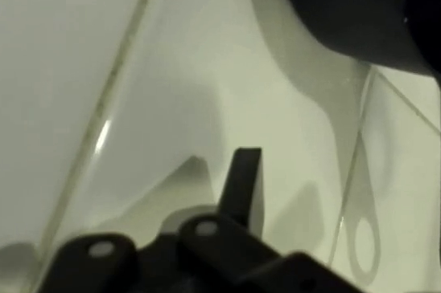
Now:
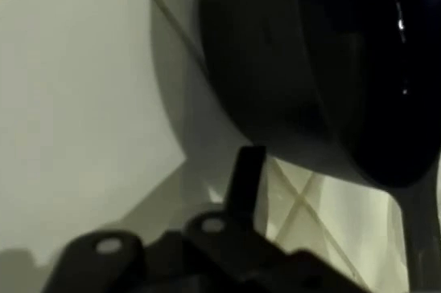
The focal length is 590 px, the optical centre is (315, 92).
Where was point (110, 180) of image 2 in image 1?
[254, 109]
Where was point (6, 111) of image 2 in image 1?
[182, 88]
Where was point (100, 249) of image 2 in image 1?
on the gripper
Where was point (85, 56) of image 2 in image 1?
[216, 20]
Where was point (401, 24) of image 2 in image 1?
out of view
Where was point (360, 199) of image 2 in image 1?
hidden
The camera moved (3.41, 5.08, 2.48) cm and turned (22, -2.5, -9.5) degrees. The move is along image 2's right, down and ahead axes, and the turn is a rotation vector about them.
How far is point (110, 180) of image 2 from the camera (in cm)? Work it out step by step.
Match in image 1: (254, 109)
Lens distortion: small
Without the rotation = (254, 109) rotated by (-22, 2.5, 9.5) degrees = (254, 339)
Parallax in y = 339 - 180 = 159 px
Pixels from centre = 339 - 92 = 247 px
Depth = (focal length · move down - pixels from centre · move ahead) / parallax = (590 · 5.08 - 247 · 2.48) / 159 = (2997.2 - 612.56) / 159 = 2384.64 / 159 = 15.0 cm
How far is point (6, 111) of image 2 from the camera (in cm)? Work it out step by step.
Match in image 1: (182, 88)
Lens distortion: small
Without the rotation = (182, 88) rotated by (-22, 2.5, 9.5) degrees = (184, 301)
Parallax in y = 301 - 111 = 190 px
Pixels from centre = 301 - 92 = 209 px
Depth = (focal length · move down - pixels from centre · move ahead) / parallax = (590 · 5.08 - 209 · 2.48) / 190 = (2997.2 - 518.32) / 190 = 2478.88 / 190 = 13.0 cm
